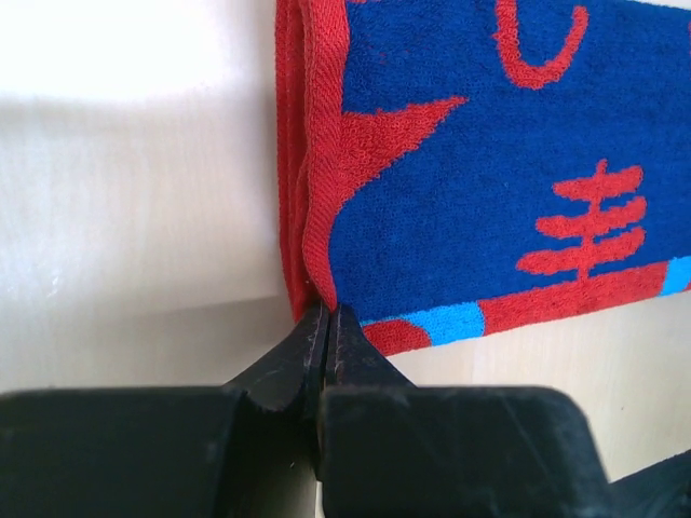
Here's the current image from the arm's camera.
[INFO] nearer of the spot at (191, 25) and the towel @ (486, 162): spot at (191, 25)
[INFO] shallower of the spot at (461, 298) and the spot at (269, 466): spot at (269, 466)
[INFO] depth to the spot at (633, 285) (meters): 0.20
[INFO] line length the spot at (633, 285) to the towel @ (486, 162) (meters): 0.11
[INFO] spatial distance the spot at (191, 25) to the spot at (461, 298) (meters): 0.13
